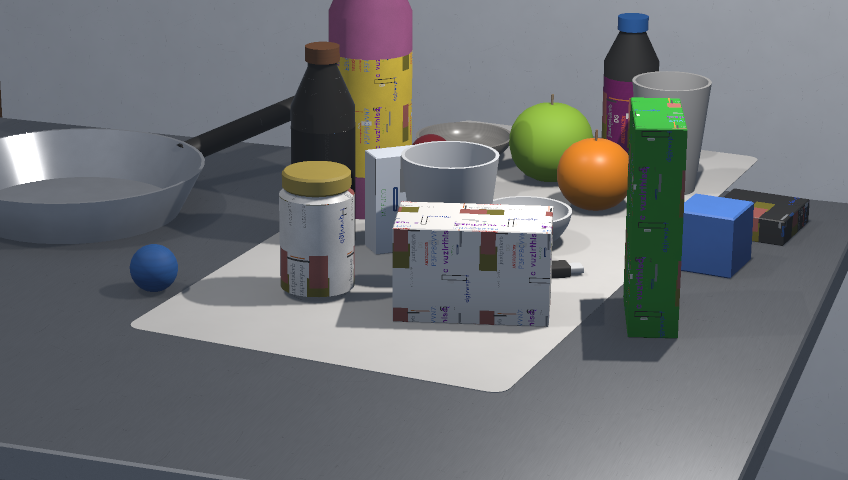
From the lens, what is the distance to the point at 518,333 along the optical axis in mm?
1739

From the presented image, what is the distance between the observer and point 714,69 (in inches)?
96.19

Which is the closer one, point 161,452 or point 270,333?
point 161,452

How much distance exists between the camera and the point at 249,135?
2.121 meters

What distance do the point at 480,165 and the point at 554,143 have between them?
0.280 meters

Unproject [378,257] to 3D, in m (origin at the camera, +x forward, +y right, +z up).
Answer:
(1.910, -0.040, -0.015)

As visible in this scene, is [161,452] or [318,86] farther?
[318,86]

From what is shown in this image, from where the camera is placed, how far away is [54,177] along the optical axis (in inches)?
83.15

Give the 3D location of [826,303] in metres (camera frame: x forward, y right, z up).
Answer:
(1.842, 0.337, -0.053)

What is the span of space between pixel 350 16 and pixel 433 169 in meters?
0.217

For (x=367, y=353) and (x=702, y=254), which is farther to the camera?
(x=702, y=254)

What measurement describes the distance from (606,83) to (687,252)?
0.330 m

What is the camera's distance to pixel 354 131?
1.918 m

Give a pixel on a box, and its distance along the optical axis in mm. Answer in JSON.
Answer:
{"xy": [472, 263], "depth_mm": 1741}

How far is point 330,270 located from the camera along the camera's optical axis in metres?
1.792

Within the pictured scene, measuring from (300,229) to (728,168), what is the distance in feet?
1.843

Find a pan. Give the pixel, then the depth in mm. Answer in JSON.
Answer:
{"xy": [107, 177], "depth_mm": 2116}

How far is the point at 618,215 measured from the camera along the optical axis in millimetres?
2026

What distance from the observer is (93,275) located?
1.864 m
